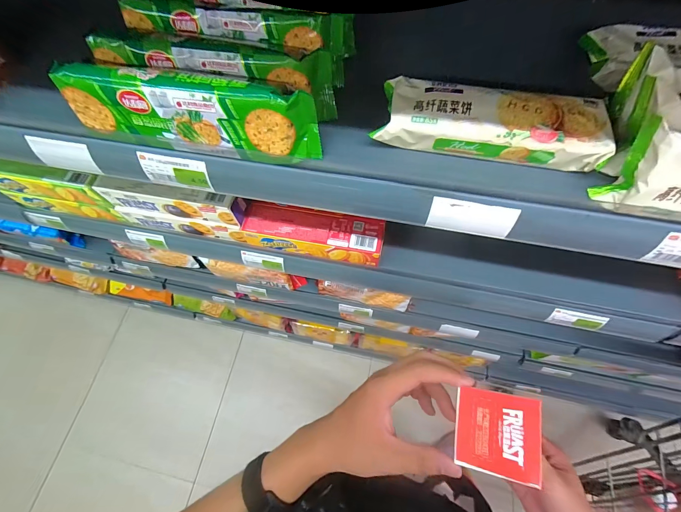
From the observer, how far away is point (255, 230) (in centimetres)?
50.7

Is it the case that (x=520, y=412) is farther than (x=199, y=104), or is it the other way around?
(x=199, y=104)

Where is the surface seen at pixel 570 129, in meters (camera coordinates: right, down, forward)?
(0.200, -0.110, 0.268)

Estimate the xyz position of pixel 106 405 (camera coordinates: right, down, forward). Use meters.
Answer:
(-1.174, 0.749, 1.550)

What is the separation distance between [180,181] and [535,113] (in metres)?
0.37

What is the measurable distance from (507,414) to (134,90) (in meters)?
0.41

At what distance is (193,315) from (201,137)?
3.945 ft

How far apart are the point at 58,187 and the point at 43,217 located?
191 millimetres

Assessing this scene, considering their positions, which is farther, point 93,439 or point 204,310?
point 93,439

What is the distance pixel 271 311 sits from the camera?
3.607ft

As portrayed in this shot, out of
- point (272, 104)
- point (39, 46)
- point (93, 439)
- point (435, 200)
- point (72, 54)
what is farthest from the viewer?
point (93, 439)

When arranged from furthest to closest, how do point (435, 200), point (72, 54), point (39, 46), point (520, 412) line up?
point (72, 54)
point (39, 46)
point (435, 200)
point (520, 412)

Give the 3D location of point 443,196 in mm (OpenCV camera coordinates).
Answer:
(100, -57, 299)

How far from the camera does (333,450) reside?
0.27 meters

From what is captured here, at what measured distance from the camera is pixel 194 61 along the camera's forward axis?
30.0 centimetres

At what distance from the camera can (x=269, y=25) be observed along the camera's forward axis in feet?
1.03

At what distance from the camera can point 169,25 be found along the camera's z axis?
331 mm

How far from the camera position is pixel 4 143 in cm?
40.8

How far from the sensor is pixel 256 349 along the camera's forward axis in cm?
142.4

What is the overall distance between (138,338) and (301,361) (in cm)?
95.6

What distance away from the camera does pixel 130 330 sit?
1630 millimetres

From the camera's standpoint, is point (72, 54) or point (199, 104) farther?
point (72, 54)

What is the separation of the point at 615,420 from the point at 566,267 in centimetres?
111.7
